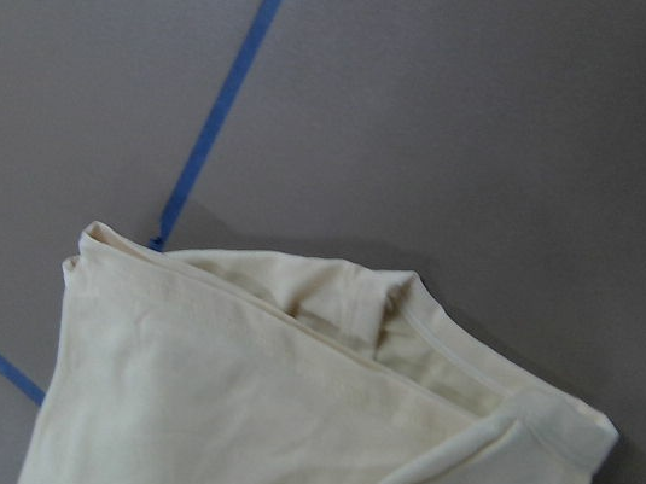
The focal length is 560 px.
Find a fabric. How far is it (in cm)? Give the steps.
Pixel: (238, 391)
Edges: (53, 376), (602, 459)
Size in the image = sqrt((602 - 53)^2 + (459 - 376)^2) = 555 px
Real size: about 28.4 cm
Distance = focal length * real size / size in the image = 560 * 28.4 / 555 = 28.7 cm
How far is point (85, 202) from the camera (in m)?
0.33
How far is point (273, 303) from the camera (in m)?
0.28
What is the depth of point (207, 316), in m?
0.28
